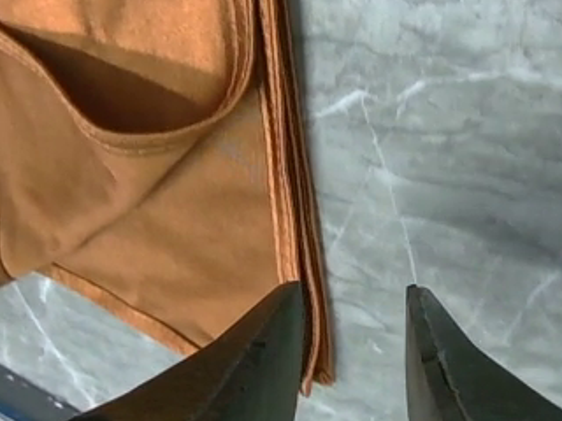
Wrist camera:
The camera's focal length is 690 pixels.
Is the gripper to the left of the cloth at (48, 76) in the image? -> Nope.
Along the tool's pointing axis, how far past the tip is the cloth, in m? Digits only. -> 0.059
